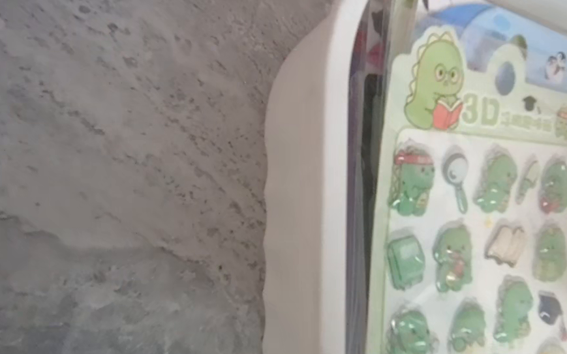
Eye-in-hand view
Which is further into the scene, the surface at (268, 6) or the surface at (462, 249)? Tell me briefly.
It would be the surface at (268, 6).
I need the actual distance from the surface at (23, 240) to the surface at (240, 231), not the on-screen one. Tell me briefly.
I'd say 5.9cm.
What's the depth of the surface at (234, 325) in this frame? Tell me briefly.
It's about 14.7cm away.
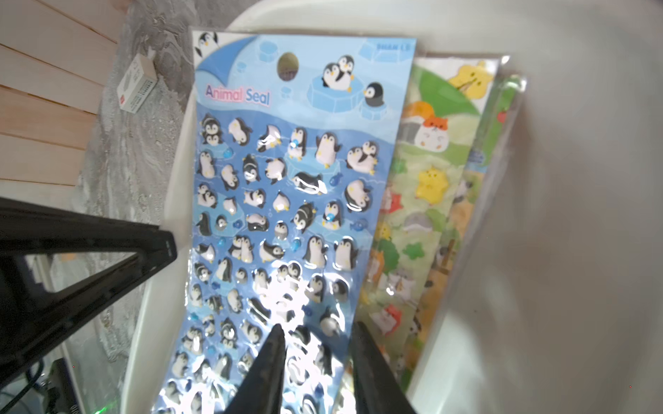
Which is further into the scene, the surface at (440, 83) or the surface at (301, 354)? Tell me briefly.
It would be the surface at (301, 354).
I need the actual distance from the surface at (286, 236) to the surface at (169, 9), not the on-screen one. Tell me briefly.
I'd say 29.9cm.
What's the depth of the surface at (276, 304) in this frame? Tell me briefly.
It's about 10.6cm away.
